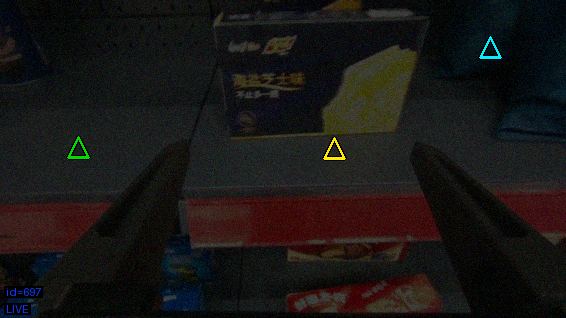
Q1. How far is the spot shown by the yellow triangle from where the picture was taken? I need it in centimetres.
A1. About 27.0cm.

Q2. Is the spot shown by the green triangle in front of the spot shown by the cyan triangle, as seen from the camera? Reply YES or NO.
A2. YES.

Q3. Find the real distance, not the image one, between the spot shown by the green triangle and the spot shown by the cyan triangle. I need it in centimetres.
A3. About 47.0cm.

